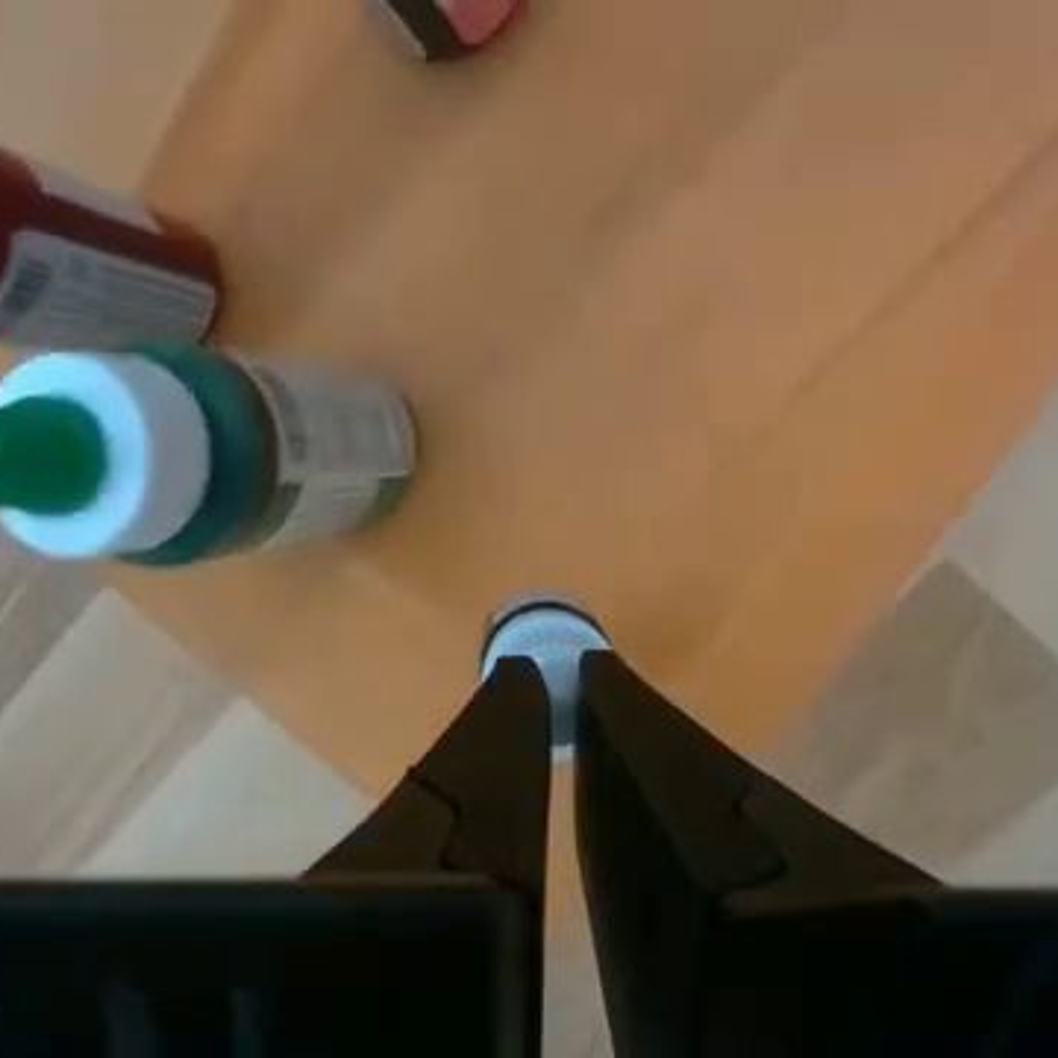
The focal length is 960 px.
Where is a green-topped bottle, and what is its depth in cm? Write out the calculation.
Position in the image: (163, 454)
Opposite edges: (149, 348), (149, 562)
Size in pixels = 562 - 348 = 214 px
Real size ≈ 3.0 cm
Distance from the camera = focal length · real size / size in pixels = 960 · 3.0 / 214 = 13.5 cm
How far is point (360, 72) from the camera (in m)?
0.206
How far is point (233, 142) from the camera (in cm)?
21.6
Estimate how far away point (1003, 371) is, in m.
0.178
